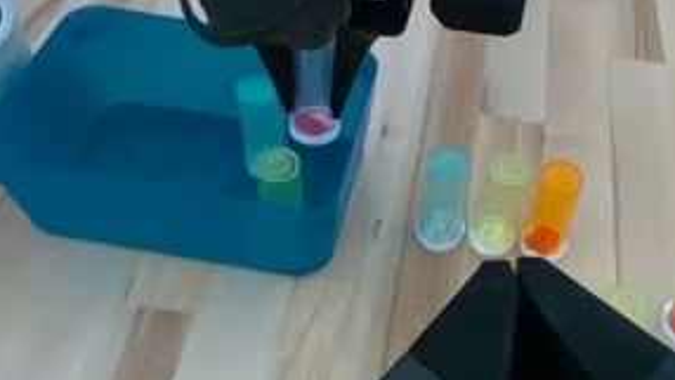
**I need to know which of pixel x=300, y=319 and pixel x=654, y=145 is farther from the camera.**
pixel x=654, y=145

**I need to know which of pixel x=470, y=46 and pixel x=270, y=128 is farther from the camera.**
pixel x=470, y=46

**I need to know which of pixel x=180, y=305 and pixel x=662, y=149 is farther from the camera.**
pixel x=662, y=149

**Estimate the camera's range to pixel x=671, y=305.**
16 in

